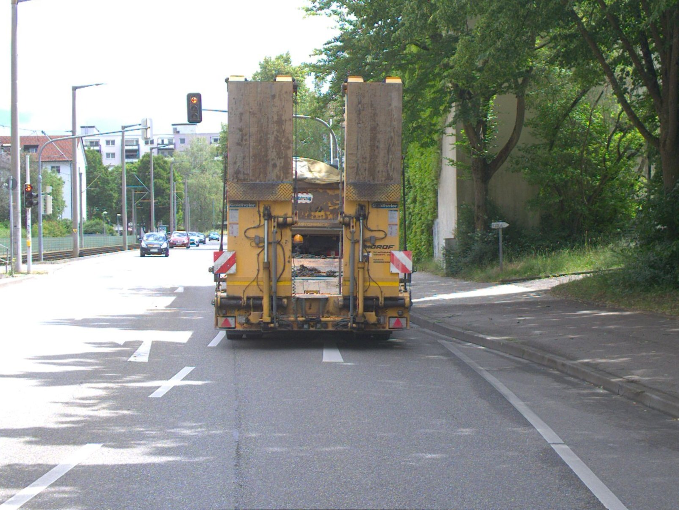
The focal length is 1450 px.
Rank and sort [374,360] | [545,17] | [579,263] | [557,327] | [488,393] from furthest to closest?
[579,263] > [545,17] > [557,327] > [374,360] > [488,393]

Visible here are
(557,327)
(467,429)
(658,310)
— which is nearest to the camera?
(467,429)

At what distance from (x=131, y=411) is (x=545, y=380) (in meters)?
4.98

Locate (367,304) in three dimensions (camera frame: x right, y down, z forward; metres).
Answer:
(0.35, 0.62, 18.21)

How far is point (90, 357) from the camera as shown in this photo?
58.5ft

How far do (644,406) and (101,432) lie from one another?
501cm

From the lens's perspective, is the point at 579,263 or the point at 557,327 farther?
the point at 579,263

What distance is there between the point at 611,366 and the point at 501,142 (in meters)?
26.0

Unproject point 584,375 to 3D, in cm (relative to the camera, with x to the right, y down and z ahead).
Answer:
(264, 129, 1571)

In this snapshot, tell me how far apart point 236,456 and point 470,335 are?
36.6ft

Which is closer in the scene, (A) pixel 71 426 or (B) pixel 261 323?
(A) pixel 71 426

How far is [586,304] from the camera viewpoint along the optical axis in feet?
87.2

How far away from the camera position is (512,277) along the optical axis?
35.9 m

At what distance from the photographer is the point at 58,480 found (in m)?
9.11

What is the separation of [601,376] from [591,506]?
22.3 ft

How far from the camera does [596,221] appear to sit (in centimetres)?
3978

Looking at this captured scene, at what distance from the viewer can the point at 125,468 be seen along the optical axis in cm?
958

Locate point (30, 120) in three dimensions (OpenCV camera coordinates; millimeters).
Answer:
(-10813, -4680, 50771)

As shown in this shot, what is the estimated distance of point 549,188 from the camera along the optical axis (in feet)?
137

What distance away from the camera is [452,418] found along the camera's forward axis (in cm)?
1232

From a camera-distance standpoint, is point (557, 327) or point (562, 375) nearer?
point (562, 375)

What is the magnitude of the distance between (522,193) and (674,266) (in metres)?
15.6

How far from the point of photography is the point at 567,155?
38.9 metres
